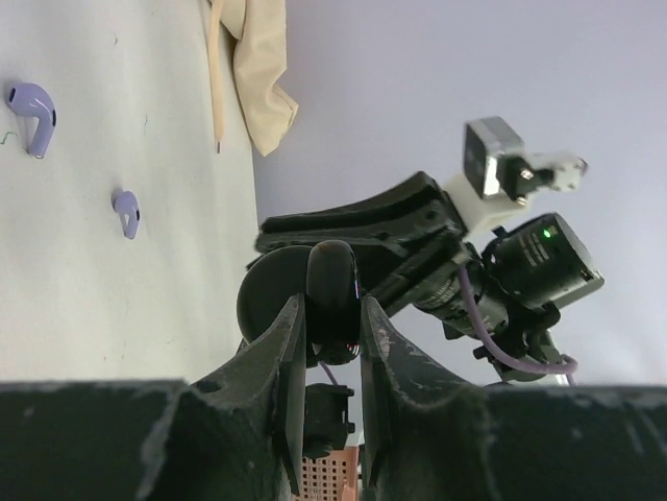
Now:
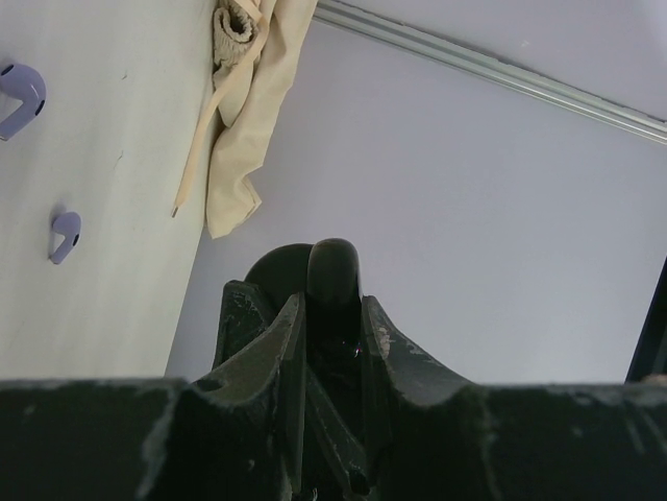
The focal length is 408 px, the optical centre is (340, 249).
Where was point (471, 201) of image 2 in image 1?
[526, 32]
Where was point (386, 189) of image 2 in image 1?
[424, 49]
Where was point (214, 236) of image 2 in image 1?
[264, 153]
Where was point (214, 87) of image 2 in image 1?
[208, 0]
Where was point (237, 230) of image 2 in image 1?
[284, 140]
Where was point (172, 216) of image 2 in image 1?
[217, 152]
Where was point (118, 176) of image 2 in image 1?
[152, 140]
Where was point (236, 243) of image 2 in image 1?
[287, 153]
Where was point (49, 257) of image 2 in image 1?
[124, 234]
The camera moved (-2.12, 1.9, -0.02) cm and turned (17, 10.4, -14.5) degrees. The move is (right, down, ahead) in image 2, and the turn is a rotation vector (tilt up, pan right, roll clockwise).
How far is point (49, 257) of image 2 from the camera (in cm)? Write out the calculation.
Match in image 1: (124, 234)
Lens distortion: small
Without the rotation = (124, 234) rotated by (-17, -10.4, 14.5) degrees = (11, 289)
Shift in x = 11 - 49 = -38 px
Pixels from centre = 11 - 340 = -329 px
Depth = (focal length * move right - pixels from centre * move ahead) / shift = (408 * (-2.12) - (-329) * (-0.02)) / (-38) = (-864.96 - 6.58) / (-38) = -871.54 / (-38) = 22.9 cm
